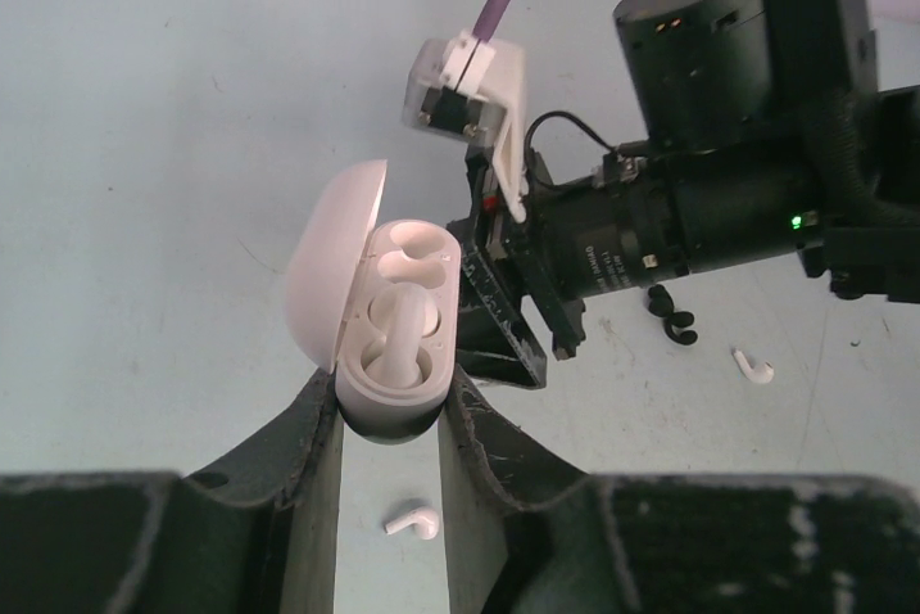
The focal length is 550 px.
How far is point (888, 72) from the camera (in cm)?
66.5
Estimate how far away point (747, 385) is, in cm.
42.5
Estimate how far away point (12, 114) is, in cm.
38.2
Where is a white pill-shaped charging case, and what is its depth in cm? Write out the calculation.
Location: (368, 283)
Endpoints: (286, 295), (456, 305)
Apparent size = sqrt((456 - 286)**2 + (305 - 295)**2) = 170 px
Actual size ~ 3.9 cm
Depth = focal length * actual size / apparent size = 550 * 3.9 / 170 = 12.6 cm
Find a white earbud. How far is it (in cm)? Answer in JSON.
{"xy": [422, 518], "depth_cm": 32.1}
